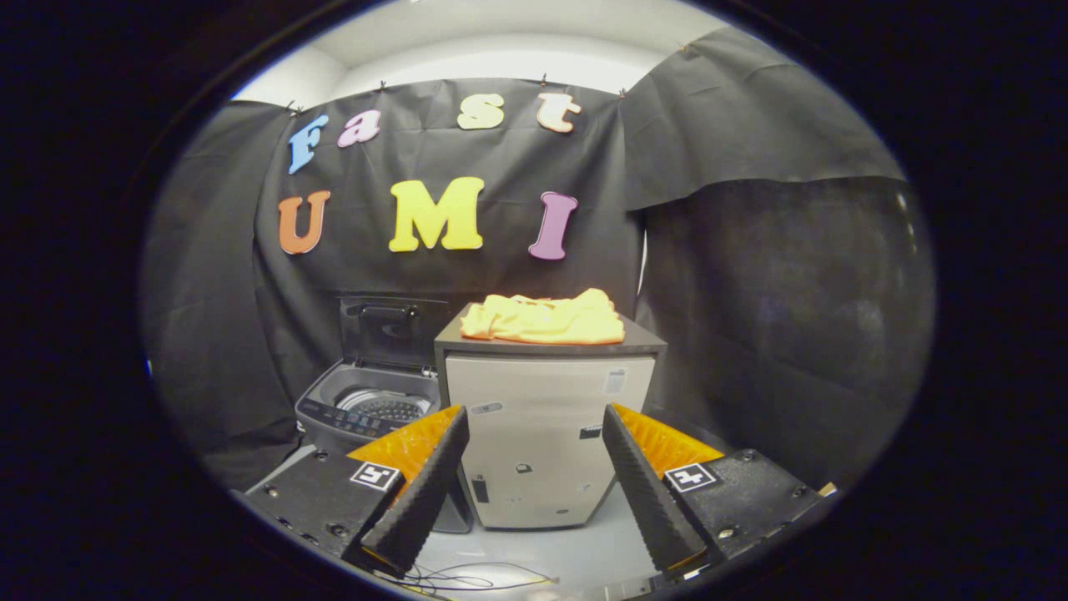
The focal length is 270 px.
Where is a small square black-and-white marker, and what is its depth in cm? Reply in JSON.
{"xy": [687, 477], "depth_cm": 6.2}
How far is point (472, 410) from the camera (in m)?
0.401
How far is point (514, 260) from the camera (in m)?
0.975
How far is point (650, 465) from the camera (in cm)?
8.0
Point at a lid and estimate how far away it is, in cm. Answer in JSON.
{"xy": [390, 326], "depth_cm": 64.6}
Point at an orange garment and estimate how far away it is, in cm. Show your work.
Position in the image: (576, 320)
Endpoints: (465, 316), (617, 316)
Span in pixels = 617 - 465 = 152 px
Real span ≈ 26.0 cm
Depth = focal length × real span / span in pixels = 270 × 26.0 / 152 = 46.2 cm
